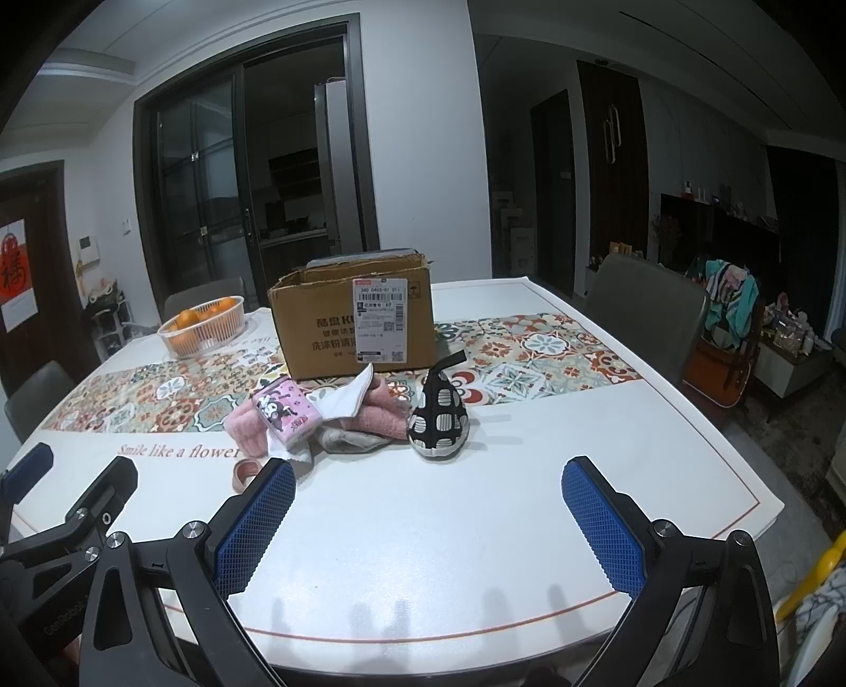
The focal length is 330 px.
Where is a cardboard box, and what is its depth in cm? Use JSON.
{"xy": [315, 311], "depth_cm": 42.7}
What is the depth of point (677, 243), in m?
2.105
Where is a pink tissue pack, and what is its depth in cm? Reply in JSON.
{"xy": [286, 411], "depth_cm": 31.5}
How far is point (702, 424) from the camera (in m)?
0.297
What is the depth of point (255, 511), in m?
0.077
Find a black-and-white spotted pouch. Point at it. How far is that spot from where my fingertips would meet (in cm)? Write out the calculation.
Where the fingertips would meet: pixel (430, 454), depth ≈ 12.9 cm
Black-and-white spotted pouch: pixel (439, 425), depth ≈ 30.9 cm
Forward = object depth − fingertip depth = 30.9 − 12.9 = 18.0 cm
Right of the fingertips ≈ 1.0 cm
Down from the fingertips ≈ 2.2 cm
Distance = √(forward² + right² + down²) = √(18.0² + 1.0² + 2.2²) = 18.2 cm
